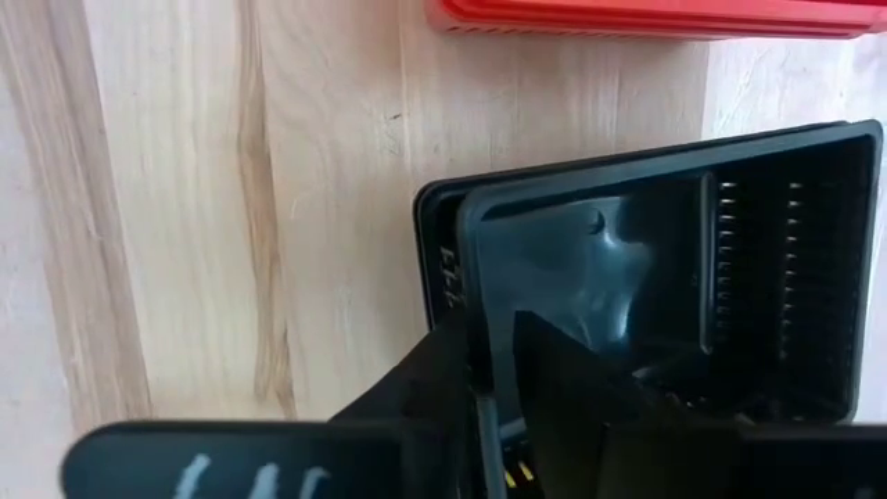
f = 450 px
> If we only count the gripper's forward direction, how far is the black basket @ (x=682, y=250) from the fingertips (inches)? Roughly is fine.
3 in
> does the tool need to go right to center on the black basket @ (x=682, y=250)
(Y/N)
Y
